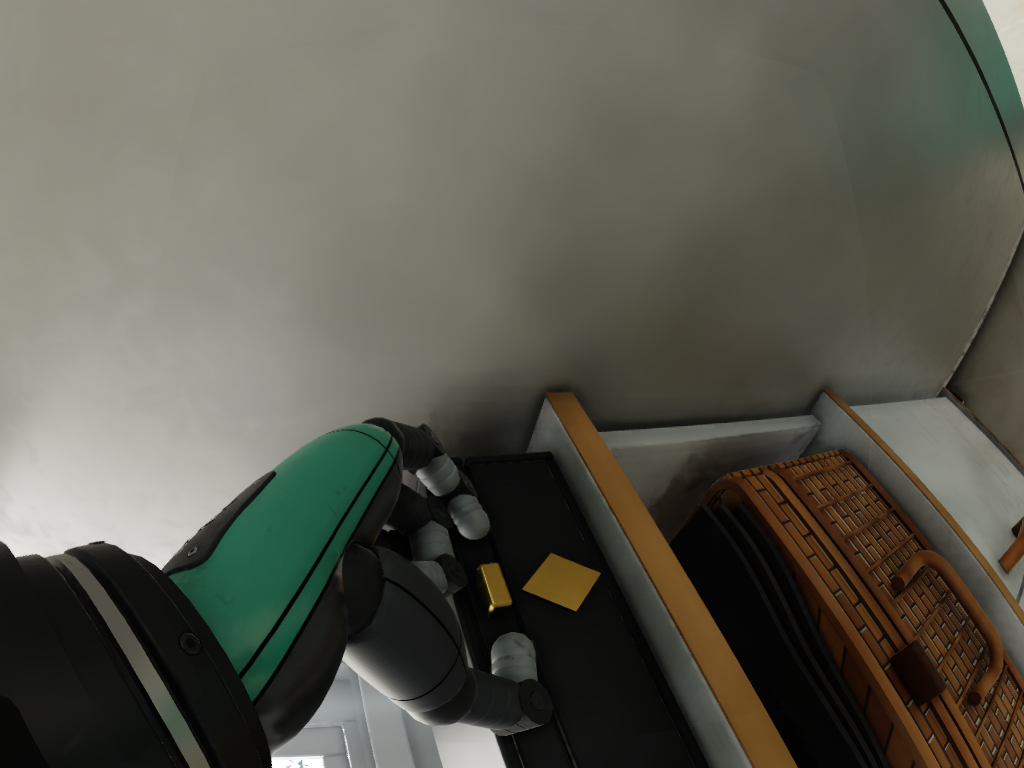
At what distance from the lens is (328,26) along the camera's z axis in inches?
4.75

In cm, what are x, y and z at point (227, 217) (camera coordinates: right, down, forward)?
(-11.4, -6.7, 15.1)

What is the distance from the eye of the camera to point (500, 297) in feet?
0.71

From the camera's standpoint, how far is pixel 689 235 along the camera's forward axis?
227mm

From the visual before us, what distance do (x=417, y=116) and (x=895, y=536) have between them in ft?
1.39

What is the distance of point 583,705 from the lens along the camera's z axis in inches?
5.43

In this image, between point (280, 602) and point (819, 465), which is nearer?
point (280, 602)

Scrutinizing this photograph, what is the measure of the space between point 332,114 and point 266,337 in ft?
0.34

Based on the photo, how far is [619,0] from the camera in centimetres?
14.1

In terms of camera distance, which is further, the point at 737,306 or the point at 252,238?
the point at 737,306

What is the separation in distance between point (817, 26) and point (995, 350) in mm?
838

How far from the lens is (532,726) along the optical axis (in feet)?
0.38

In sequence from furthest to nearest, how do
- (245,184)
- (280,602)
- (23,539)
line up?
(23,539)
(245,184)
(280,602)

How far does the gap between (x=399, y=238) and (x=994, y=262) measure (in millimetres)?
840

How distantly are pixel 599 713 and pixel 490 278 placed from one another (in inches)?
7.46

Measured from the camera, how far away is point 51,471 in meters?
0.18

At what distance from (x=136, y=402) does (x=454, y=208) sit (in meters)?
0.19

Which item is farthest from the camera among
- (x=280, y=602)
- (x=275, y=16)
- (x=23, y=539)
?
(x=23, y=539)

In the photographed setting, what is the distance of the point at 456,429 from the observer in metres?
0.26

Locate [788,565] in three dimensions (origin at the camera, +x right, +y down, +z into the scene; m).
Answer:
(0.169, 0.111, 0.230)

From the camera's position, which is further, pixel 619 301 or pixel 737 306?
pixel 737 306

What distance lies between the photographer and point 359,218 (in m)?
0.17

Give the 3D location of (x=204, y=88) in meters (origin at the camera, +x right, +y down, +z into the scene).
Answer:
(-0.114, -0.109, 0.117)
